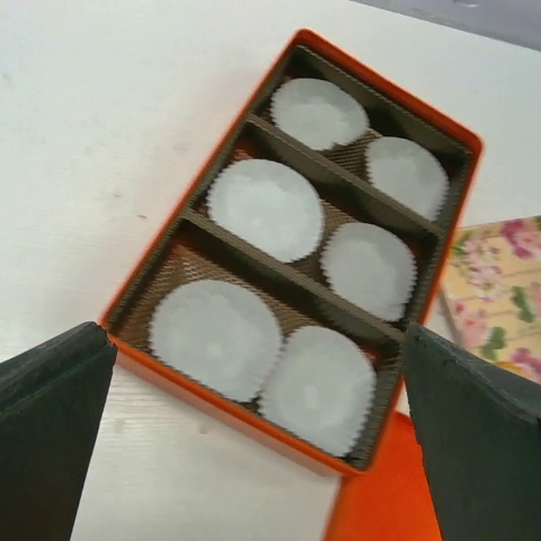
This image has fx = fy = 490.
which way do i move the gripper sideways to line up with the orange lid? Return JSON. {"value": "right"}
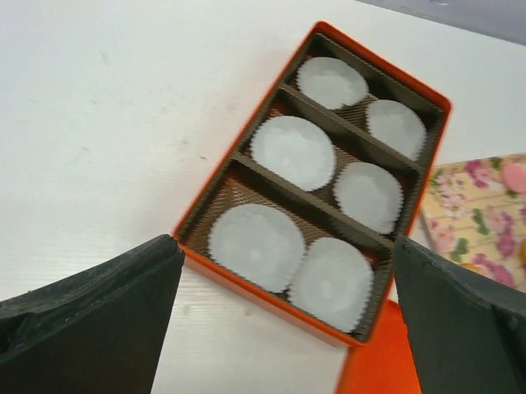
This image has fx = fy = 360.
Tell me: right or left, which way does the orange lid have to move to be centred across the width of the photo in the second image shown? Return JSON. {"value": "left"}
